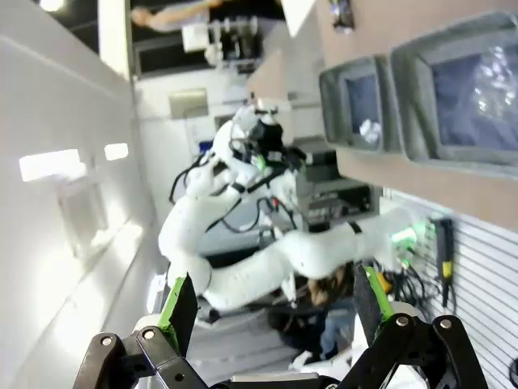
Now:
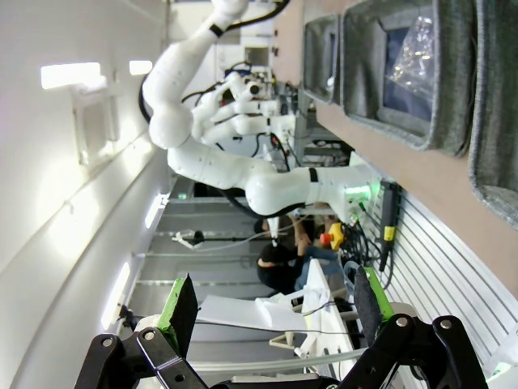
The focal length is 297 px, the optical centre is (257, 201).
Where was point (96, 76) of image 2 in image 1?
[76, 164]
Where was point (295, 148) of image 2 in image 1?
[300, 206]
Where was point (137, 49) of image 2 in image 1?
[110, 133]
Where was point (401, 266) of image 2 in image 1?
[466, 296]
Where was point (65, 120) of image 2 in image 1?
[52, 213]
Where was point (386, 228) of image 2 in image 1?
[444, 264]
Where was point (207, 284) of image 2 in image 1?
[227, 358]
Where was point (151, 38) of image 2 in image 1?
[122, 118]
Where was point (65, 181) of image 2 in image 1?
[63, 277]
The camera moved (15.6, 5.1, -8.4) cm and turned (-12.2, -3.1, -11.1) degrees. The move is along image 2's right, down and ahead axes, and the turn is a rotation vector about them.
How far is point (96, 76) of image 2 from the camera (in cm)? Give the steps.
Match in image 1: (76, 164)
Lens distortion: too large to triangulate
Estimated depth ≈ 256.0 cm
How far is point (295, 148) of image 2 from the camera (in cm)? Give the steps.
Match in image 1: (300, 206)
Lens distortion: small
Corrected for the turn = (300, 206) rotated by (12.2, 3.1, 11.1) degrees = (322, 152)
Parallax in x = 322 − 295 = 27 px
Pixels from centre = 322 − 257 = 65 px
Depth = (focal length × move right − pixels from centre × move ahead) ÷ parallax = (297 × 15.6 − 65 × (-8.4)) ÷ 27 = (4633.2 − (-546)) ÷ 27 = 5179.2 ÷ 27 = 191.8 cm
